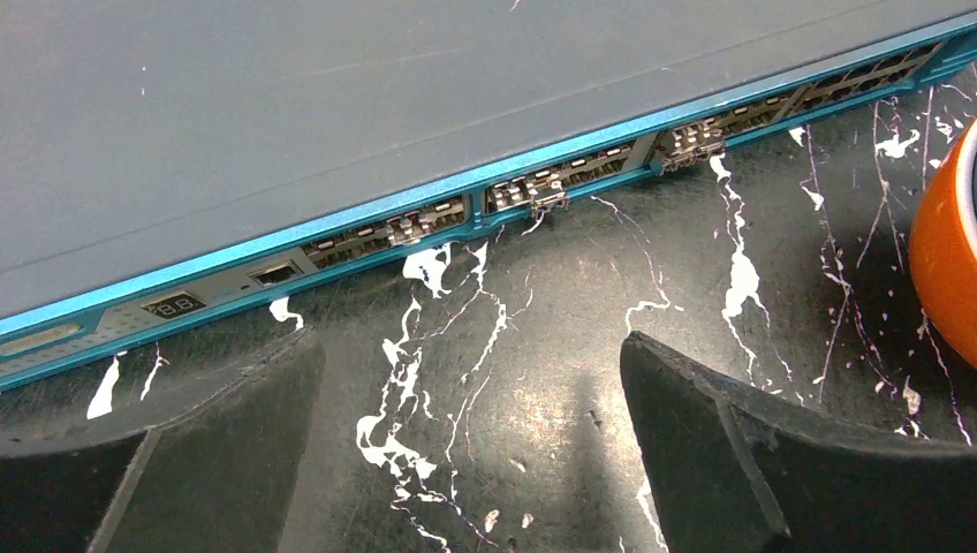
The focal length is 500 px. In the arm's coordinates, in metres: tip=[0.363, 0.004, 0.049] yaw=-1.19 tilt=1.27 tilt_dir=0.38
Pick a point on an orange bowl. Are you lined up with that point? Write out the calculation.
Orange bowl: at (948, 271)
Spot straight below the gripper: (473, 367)
Offset right in the picture ≈ 0.142 m
Offset up in the picture ≈ 0.018 m
Picture right, in the arm's axes = (cos(yaw), sin(yaw)) = (cos(-1.19), sin(-1.19)) = (0.372, -0.928)
Picture up, in the arm's axes = (-sin(yaw), cos(yaw)) = (0.928, 0.372)
Move = offset right × picture right + offset up × picture up = 0.142 × (0.372, -0.928) + 0.018 × (0.928, 0.372) = (0.070, -0.125) m
Goal = tip + move = (0.363, 0.004) + (0.070, -0.125) = (0.433, -0.121) m
Length of the move = √(0.070² + (-0.125)²) = 0.143 m
Lined up (within 0.02 m)? 0.143 ≥ 0.02, so no
